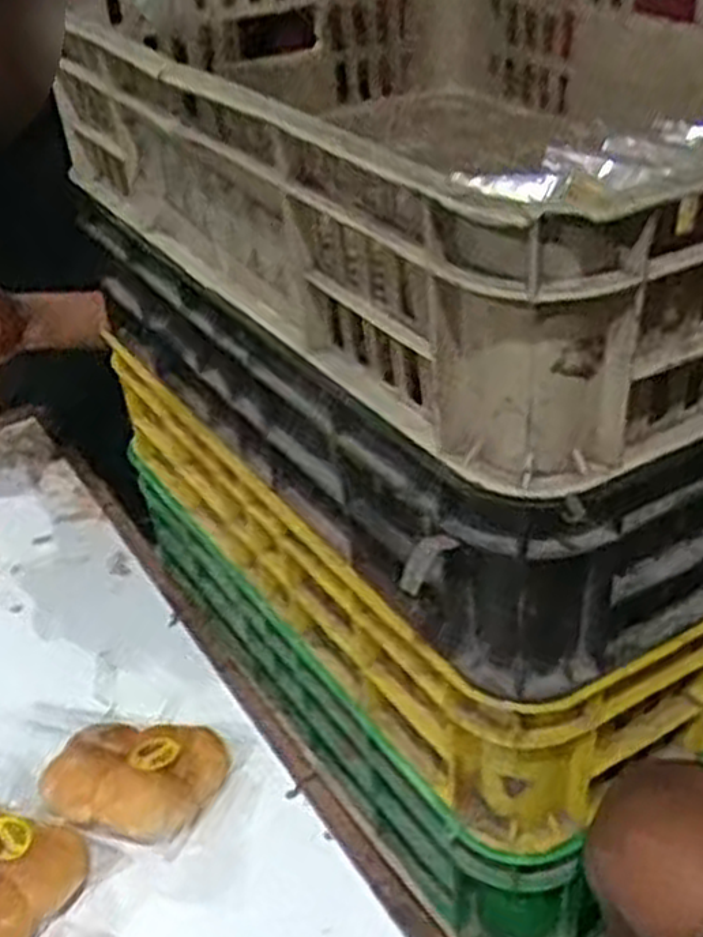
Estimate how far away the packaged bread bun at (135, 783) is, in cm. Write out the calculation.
Edge pixels: (39, 779), (225, 783)
Physical span: about 14.2 cm
Span in the image = sqrt((225 - 39)^2 + (783 - 779)^2) = 186 px
Focal length: about 1050 px
Depth = focal length * physical span / span in the image = 1050 * 14.2 / 186 = 80.2 cm
